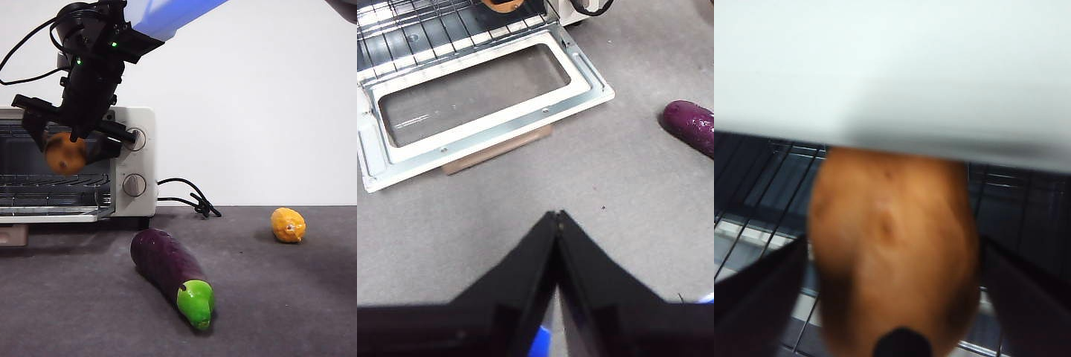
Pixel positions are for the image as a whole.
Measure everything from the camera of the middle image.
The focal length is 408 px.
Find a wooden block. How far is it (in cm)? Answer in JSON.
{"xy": [496, 152], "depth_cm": 48.9}
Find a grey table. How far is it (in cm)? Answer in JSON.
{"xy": [639, 196], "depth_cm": 45.6}
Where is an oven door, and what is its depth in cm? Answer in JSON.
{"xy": [478, 100], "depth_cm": 53.9}
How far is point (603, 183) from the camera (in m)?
0.466
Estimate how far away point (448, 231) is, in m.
0.438
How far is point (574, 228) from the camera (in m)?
0.115
